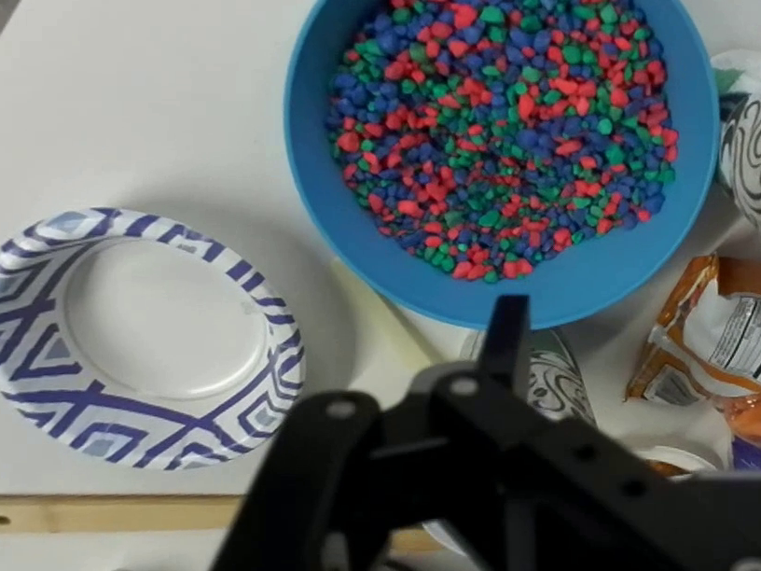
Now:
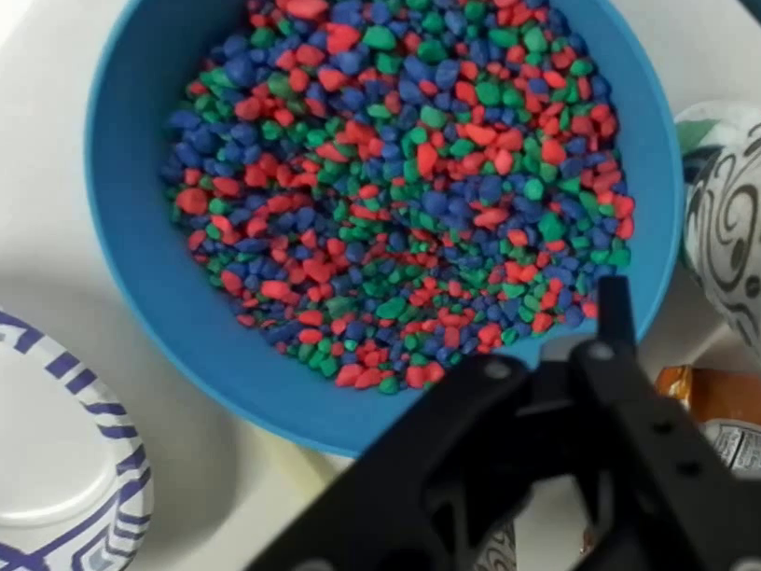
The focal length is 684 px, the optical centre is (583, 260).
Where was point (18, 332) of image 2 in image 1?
[206, 246]
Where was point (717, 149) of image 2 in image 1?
[745, 96]
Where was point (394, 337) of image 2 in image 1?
[492, 240]
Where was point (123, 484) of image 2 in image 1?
[285, 359]
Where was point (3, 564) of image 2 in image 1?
[181, 426]
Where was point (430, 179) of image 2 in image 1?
[526, 120]
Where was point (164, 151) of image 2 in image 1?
[328, 105]
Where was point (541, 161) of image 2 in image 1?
[610, 105]
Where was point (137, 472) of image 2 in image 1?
[296, 349]
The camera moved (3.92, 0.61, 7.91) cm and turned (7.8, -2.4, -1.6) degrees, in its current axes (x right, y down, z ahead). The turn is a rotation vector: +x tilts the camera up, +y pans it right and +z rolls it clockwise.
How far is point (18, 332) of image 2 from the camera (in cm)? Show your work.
In image 1: (206, 246)
Lens distortion: small
Without the rotation = (206, 246) rotated by (-7.8, 2.4, 1.6) degrees = (240, 329)
Parallax in x = 240 − 18 = 222 px
Pixels from centre = 240 − 583 = -343 px
Depth = (focal length × move right − pixels from centre × move ahead) / parallax = (684 × 3.92 − (-343) × 7.91) / 222 = (2681.28 − (-2713.13)) / 222 = 5394.41 / 222 = 24.3 cm
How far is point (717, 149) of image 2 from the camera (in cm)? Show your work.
In image 1: (745, 96)
Lens distortion: small
Without the rotation = (745, 96) rotated by (-7.8, 2.4, 1.6) degrees = (775, 196)
Parallax in x = 775 − 717 = 58 px
Pixels from centre = 775 − 583 = 192 px
Depth = (focal length × move right − pixels from centre × move ahead) / parallax = (684 × 3.92 − 192 × 7.91) / 58 = (2681.28 − 1518.72) / 58 = 1162.56 / 58 = 20.0 cm
